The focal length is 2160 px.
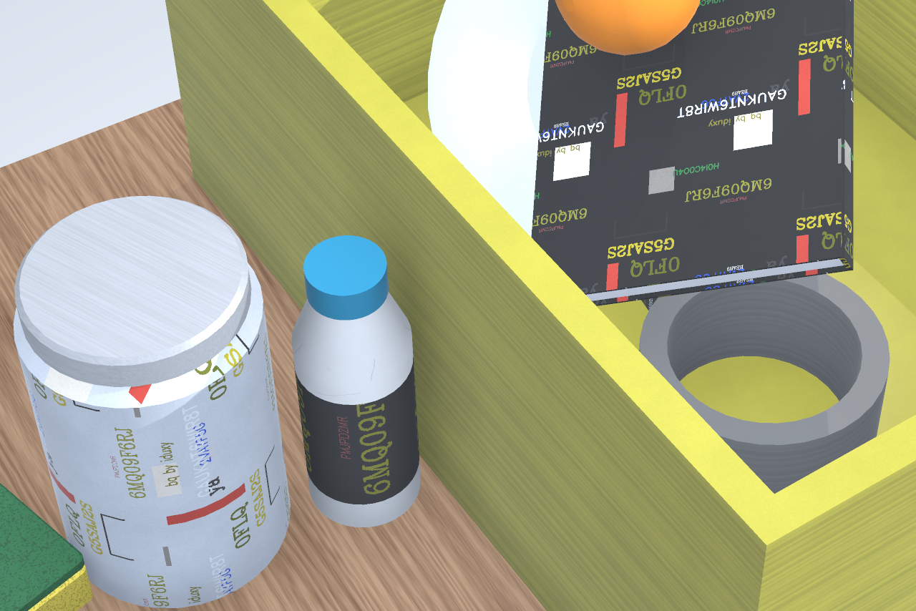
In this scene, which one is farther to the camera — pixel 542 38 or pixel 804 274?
pixel 542 38

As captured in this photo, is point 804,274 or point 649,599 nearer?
point 649,599

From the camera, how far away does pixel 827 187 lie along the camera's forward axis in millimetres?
802

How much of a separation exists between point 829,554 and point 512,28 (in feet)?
1.16

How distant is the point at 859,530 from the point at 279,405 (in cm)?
30.7

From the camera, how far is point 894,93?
992mm

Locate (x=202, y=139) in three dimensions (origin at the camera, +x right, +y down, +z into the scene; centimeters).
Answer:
(-11.3, -7.3, 95.4)

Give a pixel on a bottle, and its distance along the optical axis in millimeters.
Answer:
(356, 386), 792 millimeters

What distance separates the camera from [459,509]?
860 millimetres

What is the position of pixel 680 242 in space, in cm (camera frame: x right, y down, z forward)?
(8.5, -2.4, 82.1)

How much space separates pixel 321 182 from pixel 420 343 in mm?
76

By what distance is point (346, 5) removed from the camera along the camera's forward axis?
957mm

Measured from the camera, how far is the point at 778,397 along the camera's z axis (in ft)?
2.92

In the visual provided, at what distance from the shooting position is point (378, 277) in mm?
772

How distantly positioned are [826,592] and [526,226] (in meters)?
0.28

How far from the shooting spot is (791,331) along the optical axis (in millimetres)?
890

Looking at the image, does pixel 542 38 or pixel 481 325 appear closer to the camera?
pixel 481 325

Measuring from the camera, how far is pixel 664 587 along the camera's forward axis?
2.349 feet
